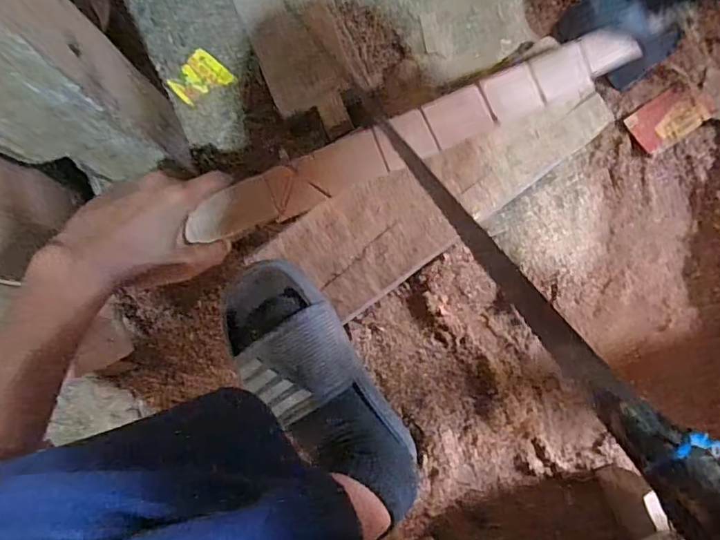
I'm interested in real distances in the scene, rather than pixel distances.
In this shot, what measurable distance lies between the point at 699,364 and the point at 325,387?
0.392m

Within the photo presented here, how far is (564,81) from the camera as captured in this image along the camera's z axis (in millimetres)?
493

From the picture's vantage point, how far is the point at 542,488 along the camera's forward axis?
0.556 meters

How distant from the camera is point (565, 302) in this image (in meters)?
0.586

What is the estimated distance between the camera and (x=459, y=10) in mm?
632

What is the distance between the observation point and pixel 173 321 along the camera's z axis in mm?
584

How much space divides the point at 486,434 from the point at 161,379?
0.352 metres

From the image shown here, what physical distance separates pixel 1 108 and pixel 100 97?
7.0cm

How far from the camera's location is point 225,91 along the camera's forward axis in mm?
618

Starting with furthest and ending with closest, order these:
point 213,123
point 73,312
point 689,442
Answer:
point 213,123 → point 73,312 → point 689,442

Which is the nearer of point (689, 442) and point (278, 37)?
point (689, 442)

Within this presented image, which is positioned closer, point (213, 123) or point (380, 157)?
point (380, 157)

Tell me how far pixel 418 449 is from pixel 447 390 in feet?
0.219

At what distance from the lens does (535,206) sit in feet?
1.936

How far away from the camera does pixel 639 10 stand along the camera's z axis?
429mm

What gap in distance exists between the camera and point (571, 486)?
0.553 metres

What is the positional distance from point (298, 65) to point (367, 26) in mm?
101

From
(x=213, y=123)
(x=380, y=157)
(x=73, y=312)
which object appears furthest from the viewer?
(x=213, y=123)

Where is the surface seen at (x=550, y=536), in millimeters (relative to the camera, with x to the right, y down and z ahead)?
(192, 269, 545)

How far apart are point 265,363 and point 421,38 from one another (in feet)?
1.371

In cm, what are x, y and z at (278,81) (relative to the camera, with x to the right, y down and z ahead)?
(-9.0, -20.7, 59.5)

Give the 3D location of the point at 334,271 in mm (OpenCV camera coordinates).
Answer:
(-25, 1, 543)

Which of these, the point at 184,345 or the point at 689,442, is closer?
the point at 689,442
